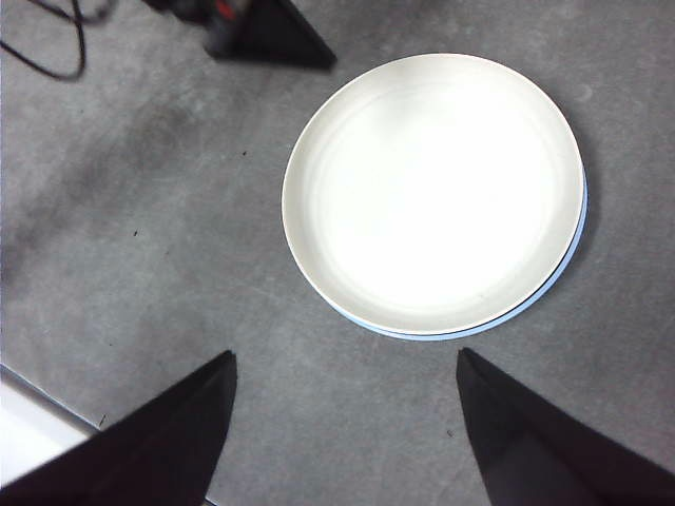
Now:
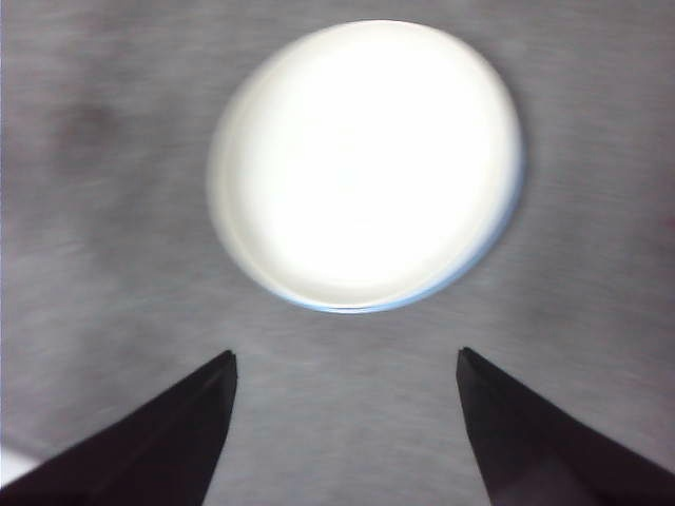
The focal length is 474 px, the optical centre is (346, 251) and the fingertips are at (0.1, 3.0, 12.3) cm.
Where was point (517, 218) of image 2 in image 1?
[578, 264]
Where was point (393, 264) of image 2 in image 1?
[448, 294]
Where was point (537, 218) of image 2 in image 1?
[598, 266]
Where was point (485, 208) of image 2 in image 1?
[547, 249]
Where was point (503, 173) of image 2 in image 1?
[568, 217]
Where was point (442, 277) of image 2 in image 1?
[498, 313]
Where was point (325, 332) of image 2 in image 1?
[370, 353]
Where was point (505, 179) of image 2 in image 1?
[569, 224]
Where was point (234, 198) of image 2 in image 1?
[299, 209]
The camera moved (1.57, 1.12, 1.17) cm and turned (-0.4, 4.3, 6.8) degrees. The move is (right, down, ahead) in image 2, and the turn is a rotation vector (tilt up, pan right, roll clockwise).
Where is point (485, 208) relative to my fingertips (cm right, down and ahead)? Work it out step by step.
Match in image 1: (547, 249)
Lens distortion: small, but the shift is too small to rely on once the turn is undone
Estimated depth ≈ 30.5 cm
Right of the camera = (x − centre x) × depth ÷ focal length = (485 − 346) × 30.5 ÷ 474 = 8.9 cm
Down from the camera = (y − centre y) × depth ÷ focal length = (208 − 251) × 30.5 ÷ 474 = -2.8 cm
Offset = (right, down, depth) − fingertips = (8.9, -2.8, 30.5) − (0.1, 3.0, 12.3) = (8.8, -5.8, 18.2) cm
Is that point where the fingertips would close? no
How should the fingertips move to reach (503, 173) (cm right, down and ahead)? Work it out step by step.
Match in image 1: (568, 217)
Lens distortion: small
Without the rotation = (568, 217) rotated by (0.4, -4.3, -6.8) degrees = (521, 192)
Parallax in y = 192 − 173 = 19 px
Pixels from centre = 192 − 251 = -59 px
Depth = (focal length × move down − pixels from centre × move ahead) ÷ parallax = (474 × 1.12 − (-59) × 1.17) ÷ 19 = (530.88 − (-69.03)) ÷ 19 = 599.91 ÷ 19 = 31.6 cm
Right of the camera = (x − centre x) × depth ÷ focal length = (503 − 346) × 31.6 ÷ 474 = 10.5 cm
Down from the camera = (y − centre y) × depth ÷ focal length = (173 − 251) × 31.6 ÷ 474 = -5.2 cm
Offset = (right, down, depth) − fingertips = (10.5, -5.2, 31.6) − (0.1, 3.0, 12.3) = (10.4, -8.2, 19.3) cm
Is that point where the fingertips would close? no
